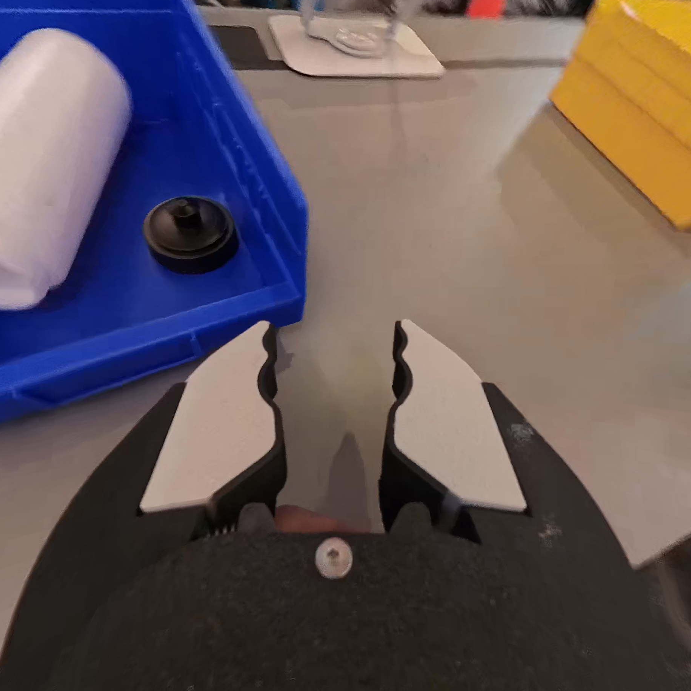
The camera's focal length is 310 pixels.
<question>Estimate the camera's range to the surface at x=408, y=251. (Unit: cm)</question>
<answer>approx. 27 cm</answer>
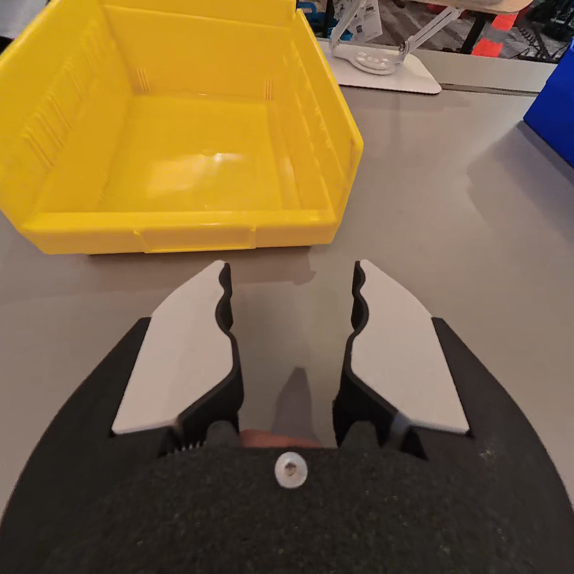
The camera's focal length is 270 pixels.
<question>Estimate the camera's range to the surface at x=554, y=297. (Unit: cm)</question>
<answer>approx. 25 cm</answer>
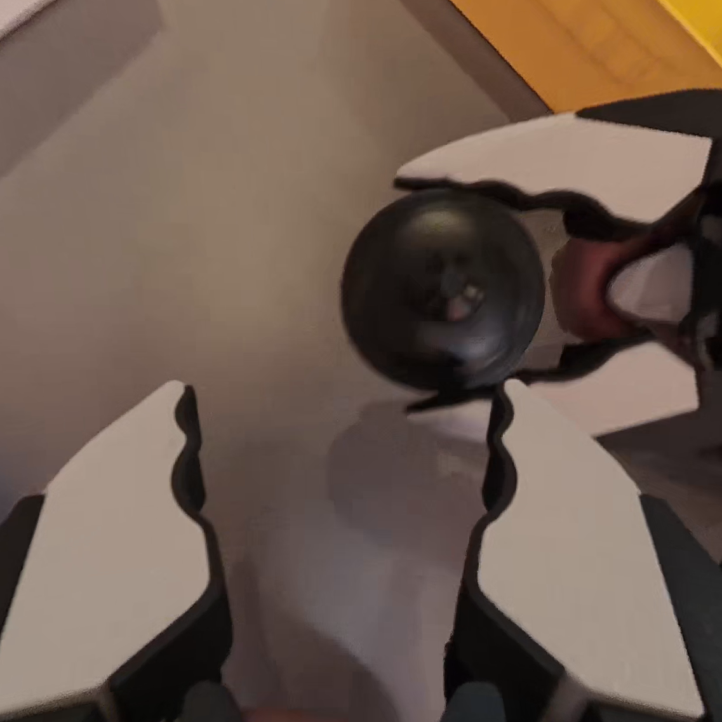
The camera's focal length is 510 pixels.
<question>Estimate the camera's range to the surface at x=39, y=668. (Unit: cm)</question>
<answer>approx. 6 cm</answer>
